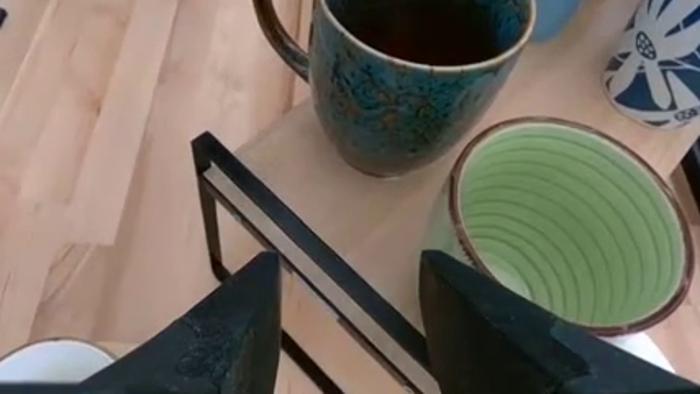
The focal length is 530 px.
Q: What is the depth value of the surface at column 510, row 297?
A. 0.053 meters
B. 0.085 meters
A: B
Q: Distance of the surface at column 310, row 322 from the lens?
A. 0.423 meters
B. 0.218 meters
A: A
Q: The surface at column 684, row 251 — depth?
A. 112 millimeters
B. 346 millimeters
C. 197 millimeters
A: C
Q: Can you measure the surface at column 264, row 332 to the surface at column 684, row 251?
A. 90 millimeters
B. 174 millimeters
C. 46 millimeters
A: B
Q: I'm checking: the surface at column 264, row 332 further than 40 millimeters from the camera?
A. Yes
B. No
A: A
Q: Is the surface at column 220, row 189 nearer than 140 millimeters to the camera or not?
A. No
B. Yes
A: A
